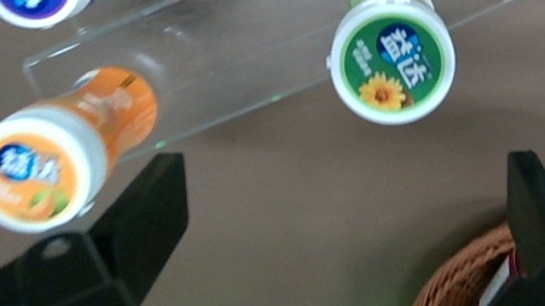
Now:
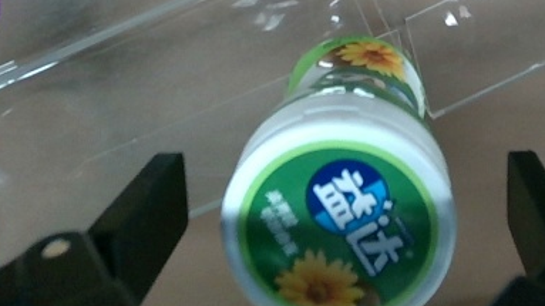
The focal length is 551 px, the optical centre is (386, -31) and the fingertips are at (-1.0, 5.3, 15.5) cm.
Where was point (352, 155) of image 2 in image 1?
[401, 21]
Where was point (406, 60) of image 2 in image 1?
out of view
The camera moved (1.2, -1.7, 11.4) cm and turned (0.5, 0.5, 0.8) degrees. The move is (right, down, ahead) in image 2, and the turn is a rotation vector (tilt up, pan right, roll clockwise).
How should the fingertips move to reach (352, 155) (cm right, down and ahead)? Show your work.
In image 1: (401, 21)
Lens distortion: small
Without the rotation = (401, 21) rotated by (-0.5, -0.5, -0.8) degrees = (397, 26)
Shift in y = 26 - 155 = -129 px
Pixels from centre = 26 - (-31) = 57 px
Depth = (focal length * move down - pixels from centre * move ahead) / shift = (551 * (-1.7) - 57 * 11.4) / (-129) = (-936.7 - 649.8) / (-129) = -1586.5 / (-129) = 12.3 cm
Right of the camera = (x - centre x) * depth / focal length = (352 - 386) * 12.3 / 551 = -0.8 cm
Down from the camera = (y - centre y) * depth / focal length = (155 - (-31)) * 12.3 / 551 = 4.2 cm
Offset = (right, down, depth) - fingertips = (-0.8, 4.2, 12.3) - (-1.0, 5.3, 15.5) = (0.2, -1.1, -3.2) cm
Is that point where the fingertips would close? maybe
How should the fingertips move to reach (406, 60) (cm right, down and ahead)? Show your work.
In image 1: out of view, so can't triangulate
Estimated depth ~ 19.6 cm
Right of the camera = (x - centre x) * depth / focal length = (406 - 386) * 19.6 / 551 = 0.7 cm
Down from the camera = (y - centre y) * depth / focal length = (60 - (-31)) * 19.6 / 551 = 3.2 cm
Offset = (right, down, depth) - fingertips = (0.7, 3.2, 19.6) - (-1.0, 5.3, 15.5) = (1.7, -2.1, 4.1) cm
Is that point where the fingertips would close? no
